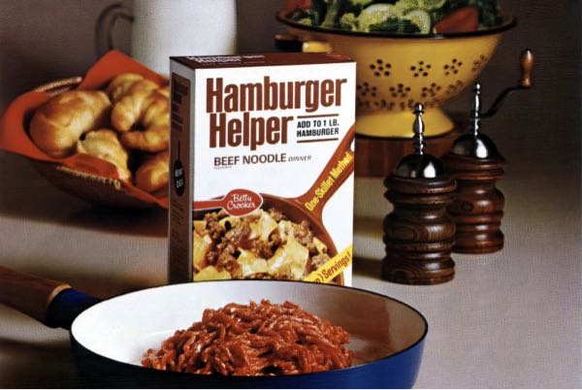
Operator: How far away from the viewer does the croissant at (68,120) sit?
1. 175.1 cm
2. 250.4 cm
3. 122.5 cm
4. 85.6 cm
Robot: 1.
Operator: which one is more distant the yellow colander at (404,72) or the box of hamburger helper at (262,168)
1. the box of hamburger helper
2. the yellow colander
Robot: 2.
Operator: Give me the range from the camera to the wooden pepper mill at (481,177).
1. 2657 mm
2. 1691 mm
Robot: 2.
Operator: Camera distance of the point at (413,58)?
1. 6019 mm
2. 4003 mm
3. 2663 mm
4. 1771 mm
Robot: 4.
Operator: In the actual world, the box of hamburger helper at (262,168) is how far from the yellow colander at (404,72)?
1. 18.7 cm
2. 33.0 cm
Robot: 2.
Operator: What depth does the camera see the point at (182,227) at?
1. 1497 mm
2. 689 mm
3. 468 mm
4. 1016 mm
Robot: 1.
